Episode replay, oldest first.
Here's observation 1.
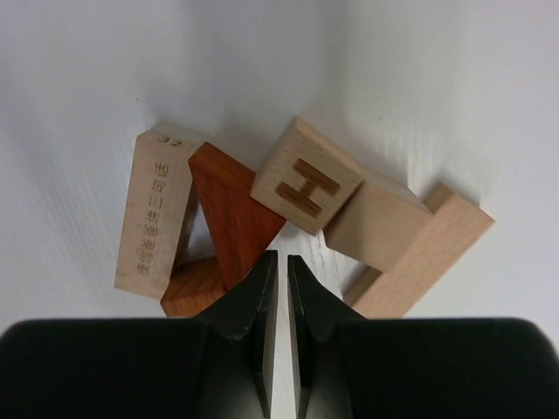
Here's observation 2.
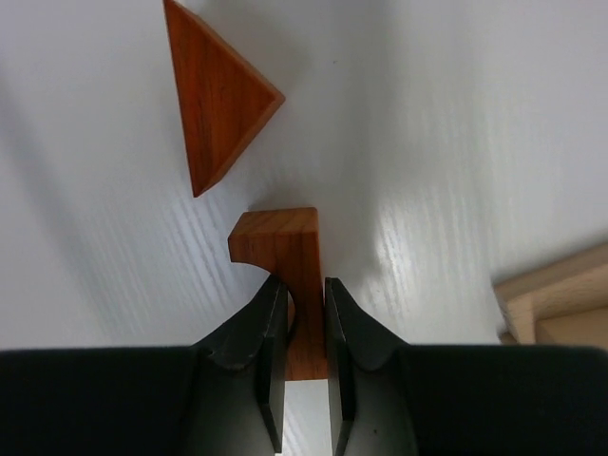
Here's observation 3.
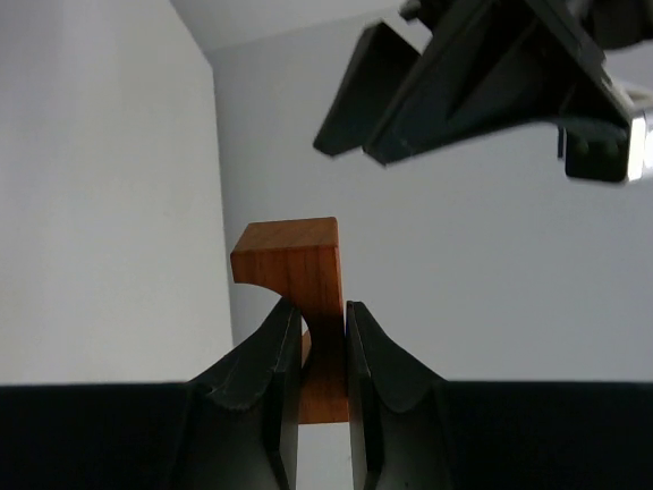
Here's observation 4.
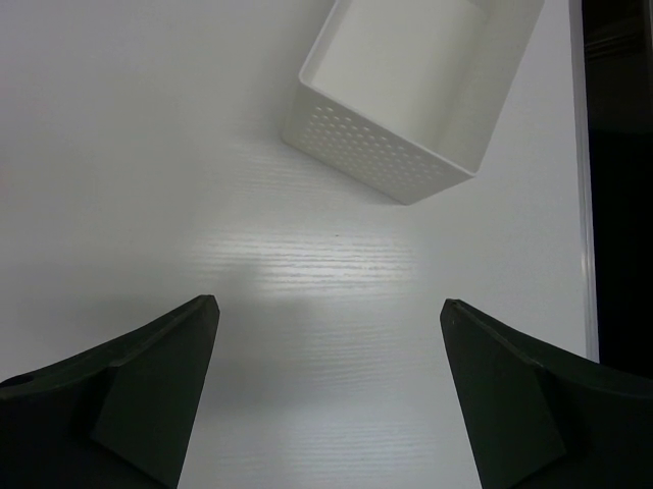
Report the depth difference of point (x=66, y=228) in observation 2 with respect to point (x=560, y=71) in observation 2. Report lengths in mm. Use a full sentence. With point (x=560, y=71) in observation 2 set to zero depth, point (x=66, y=228) in observation 2 sits at 27 millimetres.
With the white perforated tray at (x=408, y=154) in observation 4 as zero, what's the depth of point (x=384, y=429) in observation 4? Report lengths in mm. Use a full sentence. The depth offset of point (x=384, y=429) in observation 4 relative to the white perforated tray at (x=408, y=154) in observation 4 is 73 millimetres.
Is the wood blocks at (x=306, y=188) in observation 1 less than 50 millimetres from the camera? No.
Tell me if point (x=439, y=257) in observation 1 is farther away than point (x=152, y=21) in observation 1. Yes.
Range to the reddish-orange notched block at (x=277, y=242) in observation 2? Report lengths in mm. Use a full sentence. The estimated depth of the reddish-orange notched block at (x=277, y=242) in observation 2 from the camera is 123 millimetres.
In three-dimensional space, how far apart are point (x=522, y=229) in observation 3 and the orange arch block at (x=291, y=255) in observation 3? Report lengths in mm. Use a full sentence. The distance from point (x=522, y=229) in observation 3 to the orange arch block at (x=291, y=255) in observation 3 is 647 millimetres.
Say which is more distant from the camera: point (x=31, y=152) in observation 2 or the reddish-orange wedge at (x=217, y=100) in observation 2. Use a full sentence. Depth comparison of point (x=31, y=152) in observation 2 and the reddish-orange wedge at (x=217, y=100) in observation 2: the farther is point (x=31, y=152) in observation 2.
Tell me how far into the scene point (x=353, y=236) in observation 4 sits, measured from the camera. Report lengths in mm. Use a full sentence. Judging by eye, point (x=353, y=236) in observation 4 is 321 millimetres from the camera.
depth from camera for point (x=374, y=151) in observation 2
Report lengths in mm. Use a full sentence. The scene depth at point (x=374, y=151) in observation 2 is 140 millimetres.
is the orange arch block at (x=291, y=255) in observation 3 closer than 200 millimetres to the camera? Yes.
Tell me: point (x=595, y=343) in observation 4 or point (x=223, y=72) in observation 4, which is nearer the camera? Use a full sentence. Weighing point (x=595, y=343) in observation 4 against point (x=223, y=72) in observation 4 for camera distance, the nearer is point (x=223, y=72) in observation 4.
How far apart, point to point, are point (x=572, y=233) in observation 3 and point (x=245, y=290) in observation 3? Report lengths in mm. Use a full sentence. From point (x=572, y=233) in observation 3 to point (x=245, y=290) in observation 3 it is 517 millimetres.
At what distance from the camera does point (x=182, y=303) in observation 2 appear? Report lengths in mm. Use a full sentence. Point (x=182, y=303) in observation 2 has a depth from the camera of 164 millimetres.
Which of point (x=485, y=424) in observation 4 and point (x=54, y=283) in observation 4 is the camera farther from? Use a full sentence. Looking at point (x=485, y=424) in observation 4 and point (x=54, y=283) in observation 4, the one further back is point (x=54, y=283) in observation 4.
